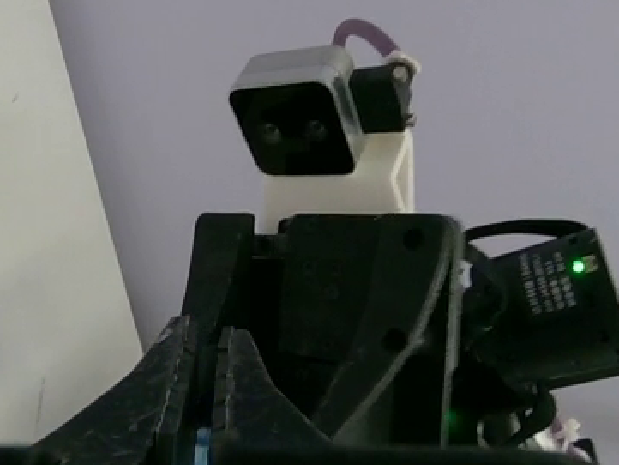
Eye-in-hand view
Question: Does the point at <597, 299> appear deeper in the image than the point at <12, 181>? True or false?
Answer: false

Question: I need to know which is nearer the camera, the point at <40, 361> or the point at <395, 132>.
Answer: the point at <395, 132>

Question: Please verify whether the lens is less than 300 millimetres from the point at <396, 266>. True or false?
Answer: true

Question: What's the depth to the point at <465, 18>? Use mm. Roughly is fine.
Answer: about 720 millimetres

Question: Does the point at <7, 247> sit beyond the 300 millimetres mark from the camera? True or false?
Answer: true

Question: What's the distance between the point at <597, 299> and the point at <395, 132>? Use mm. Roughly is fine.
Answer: about 101 millimetres

